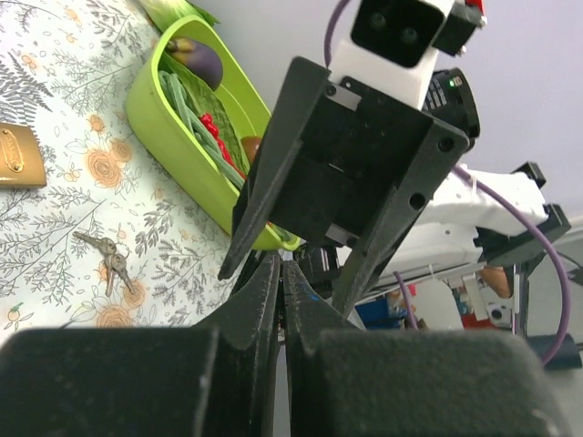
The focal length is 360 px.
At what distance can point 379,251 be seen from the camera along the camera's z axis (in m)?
0.173

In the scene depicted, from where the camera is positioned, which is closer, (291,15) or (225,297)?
(225,297)

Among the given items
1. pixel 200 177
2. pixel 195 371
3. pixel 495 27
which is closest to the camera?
pixel 195 371

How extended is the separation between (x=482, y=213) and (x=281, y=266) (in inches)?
13.19

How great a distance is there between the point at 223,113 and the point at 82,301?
33.6cm

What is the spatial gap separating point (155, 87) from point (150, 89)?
0.43 inches

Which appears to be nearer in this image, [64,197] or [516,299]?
[64,197]

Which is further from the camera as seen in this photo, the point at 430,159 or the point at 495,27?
the point at 495,27

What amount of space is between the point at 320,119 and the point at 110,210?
0.274 meters

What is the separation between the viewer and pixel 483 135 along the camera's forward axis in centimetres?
69.5

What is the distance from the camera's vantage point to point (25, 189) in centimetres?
30.6

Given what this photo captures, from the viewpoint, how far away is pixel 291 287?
0.107 metres

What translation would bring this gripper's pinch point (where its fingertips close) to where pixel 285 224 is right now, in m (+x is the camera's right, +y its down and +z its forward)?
(0.002, -0.016, 0.084)

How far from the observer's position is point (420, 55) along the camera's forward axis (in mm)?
190

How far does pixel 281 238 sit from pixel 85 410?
51.1cm

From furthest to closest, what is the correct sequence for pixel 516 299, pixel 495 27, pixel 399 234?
pixel 516 299, pixel 495 27, pixel 399 234

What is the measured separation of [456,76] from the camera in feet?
0.837

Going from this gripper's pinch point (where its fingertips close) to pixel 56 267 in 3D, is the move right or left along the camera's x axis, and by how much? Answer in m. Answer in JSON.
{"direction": "left", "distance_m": 0.198}

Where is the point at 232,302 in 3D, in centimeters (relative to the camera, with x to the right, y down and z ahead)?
(-1.4, 2.1, 9.5)

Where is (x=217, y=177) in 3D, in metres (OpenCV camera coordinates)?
(-0.085, -0.055, 0.452)

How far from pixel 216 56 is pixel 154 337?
595 millimetres

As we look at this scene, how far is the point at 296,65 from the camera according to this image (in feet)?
0.614

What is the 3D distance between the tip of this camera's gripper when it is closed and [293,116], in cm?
8.2

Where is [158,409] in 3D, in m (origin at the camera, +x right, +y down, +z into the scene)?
(-0.011, 0.017, 0.031)

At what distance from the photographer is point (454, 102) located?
25.5 centimetres

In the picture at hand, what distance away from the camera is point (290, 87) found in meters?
0.188

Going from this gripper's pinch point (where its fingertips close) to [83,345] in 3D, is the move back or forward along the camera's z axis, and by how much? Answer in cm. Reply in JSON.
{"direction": "back", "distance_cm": 11.6}
